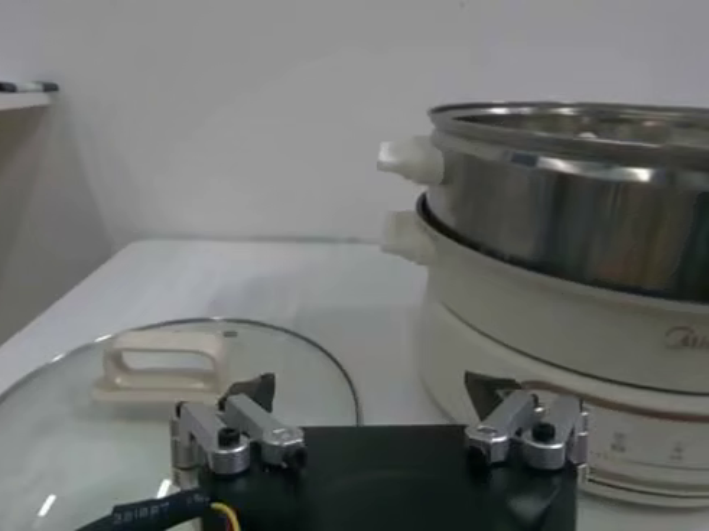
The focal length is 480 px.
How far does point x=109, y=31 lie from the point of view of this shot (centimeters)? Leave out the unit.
62.6

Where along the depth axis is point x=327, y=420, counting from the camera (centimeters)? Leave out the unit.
36.4

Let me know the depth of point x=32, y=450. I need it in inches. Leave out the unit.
12.8

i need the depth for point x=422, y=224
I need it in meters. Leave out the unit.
0.356

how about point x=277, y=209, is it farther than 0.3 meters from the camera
yes

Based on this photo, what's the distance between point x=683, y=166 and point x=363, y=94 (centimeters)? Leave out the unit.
49.7

